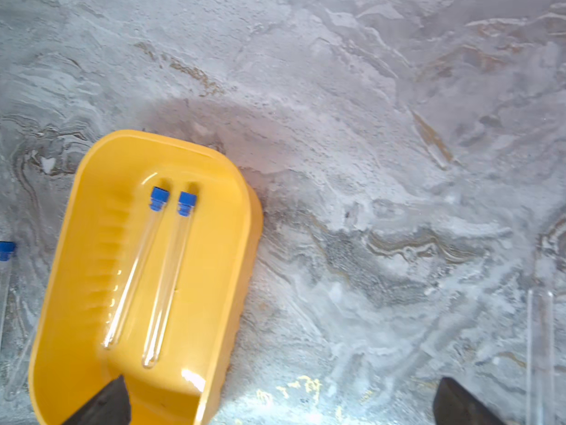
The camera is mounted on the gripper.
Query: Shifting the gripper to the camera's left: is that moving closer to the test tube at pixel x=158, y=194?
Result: Yes
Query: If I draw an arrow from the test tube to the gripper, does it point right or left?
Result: Right
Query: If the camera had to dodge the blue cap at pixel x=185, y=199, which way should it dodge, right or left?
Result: Right
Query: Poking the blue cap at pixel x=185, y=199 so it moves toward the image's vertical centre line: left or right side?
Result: Left
